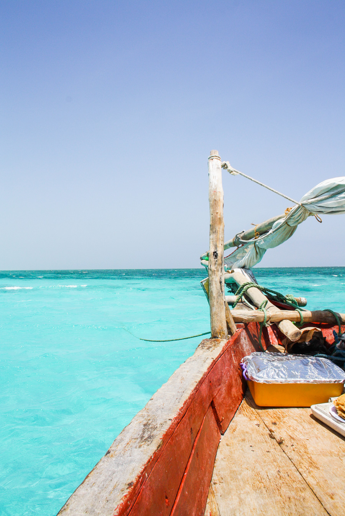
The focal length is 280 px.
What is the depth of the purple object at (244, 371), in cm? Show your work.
Edges: (242, 362), (247, 380)
True size ≈ 18.2 cm
Apparent size = √((247 − 242)² + (380 − 362)²) = 19 px
Depth = focal length × true size / apparent size = 280 × 18.2 / 19 = 268.2 cm
